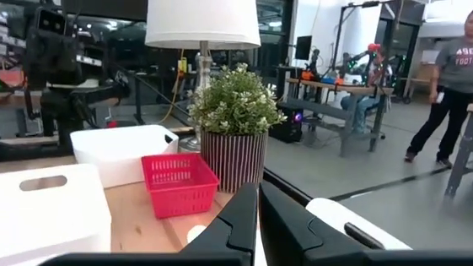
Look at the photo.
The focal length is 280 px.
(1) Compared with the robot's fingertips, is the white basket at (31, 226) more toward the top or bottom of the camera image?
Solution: The white basket at (31, 226) is closer to the bottom edge than the robot's fingertips.
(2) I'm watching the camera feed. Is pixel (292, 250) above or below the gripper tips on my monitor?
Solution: Pixel (292, 250) appears below the gripper tips in the picture.
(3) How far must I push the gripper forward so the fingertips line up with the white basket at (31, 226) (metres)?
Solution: Approximately 0.233 meters.
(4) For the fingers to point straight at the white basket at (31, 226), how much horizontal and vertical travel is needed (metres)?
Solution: 0.306 meters left and 0.182 meters down, then it's aligned.
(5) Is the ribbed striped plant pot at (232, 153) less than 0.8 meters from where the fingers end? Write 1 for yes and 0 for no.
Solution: 1
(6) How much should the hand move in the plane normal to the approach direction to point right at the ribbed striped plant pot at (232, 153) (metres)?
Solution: Aligning the claw with the ribbed striped plant pot at (232, 153) in the end effector's frame takes 0.020 meters left and 0.119 meters down.
